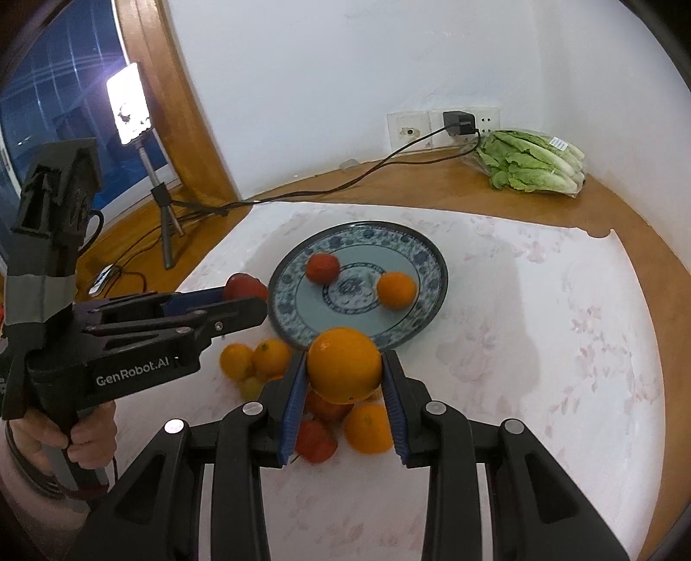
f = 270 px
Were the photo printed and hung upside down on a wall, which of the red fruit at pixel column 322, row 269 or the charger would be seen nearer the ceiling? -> the red fruit
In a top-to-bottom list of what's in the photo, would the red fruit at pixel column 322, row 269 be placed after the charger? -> yes
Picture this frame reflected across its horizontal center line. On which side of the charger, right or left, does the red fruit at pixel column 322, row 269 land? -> left
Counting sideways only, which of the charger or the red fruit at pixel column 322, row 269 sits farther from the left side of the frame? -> the charger
